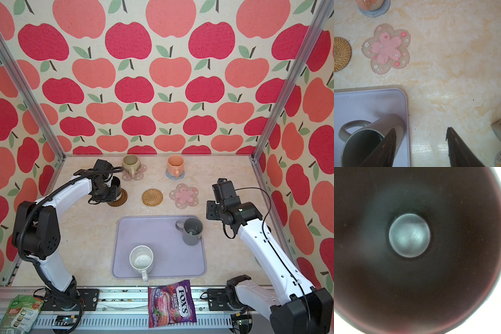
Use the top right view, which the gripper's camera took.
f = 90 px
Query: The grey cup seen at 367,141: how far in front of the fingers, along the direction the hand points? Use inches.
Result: ~2.4 inches
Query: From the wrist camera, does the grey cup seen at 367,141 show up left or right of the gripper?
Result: left
